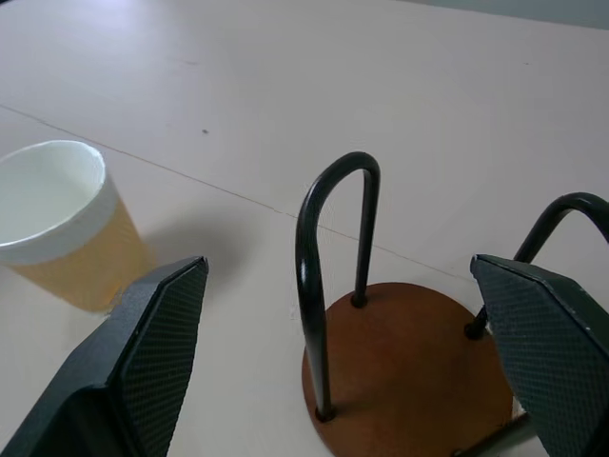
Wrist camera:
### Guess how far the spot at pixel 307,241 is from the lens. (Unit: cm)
10.1cm

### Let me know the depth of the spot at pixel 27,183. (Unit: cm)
21.2cm

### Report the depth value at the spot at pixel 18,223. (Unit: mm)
206mm

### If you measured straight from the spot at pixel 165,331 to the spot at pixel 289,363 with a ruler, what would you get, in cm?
14.9cm

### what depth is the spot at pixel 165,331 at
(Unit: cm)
7.3cm

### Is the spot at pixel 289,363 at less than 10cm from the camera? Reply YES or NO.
NO

